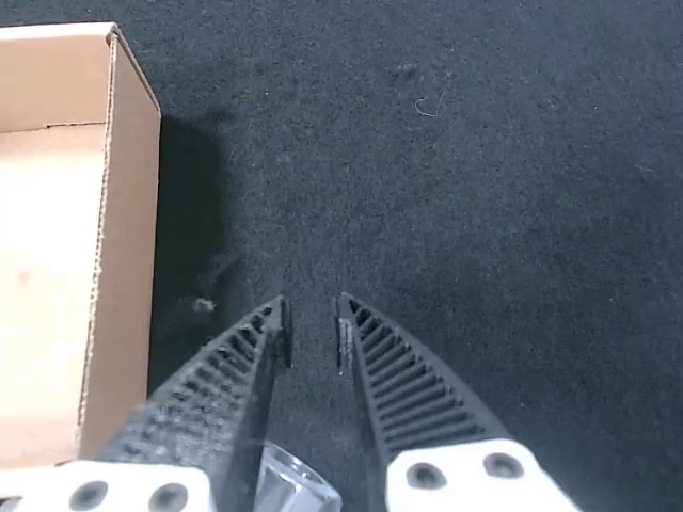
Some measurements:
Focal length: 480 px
Is the surface at <179, 86> farther from the camera than the surface at <243, 288>, or is it the other way around?
I'd go with the surface at <179, 86>.

Is the surface at <486, 313> further back in the scene than the surface at <425, 466>? Return a boolean.
True

Can you tell how far the surface at <97, 50> is from the camera, in inches?
Close to 7.1 inches.

How far from the camera would you say the surface at <203, 49> is, in inches?
About 9.2 inches from the camera.

Determine whether the surface at <462, 189> is located at a distance greater than 4 inches from the camera. Return a boolean.
True

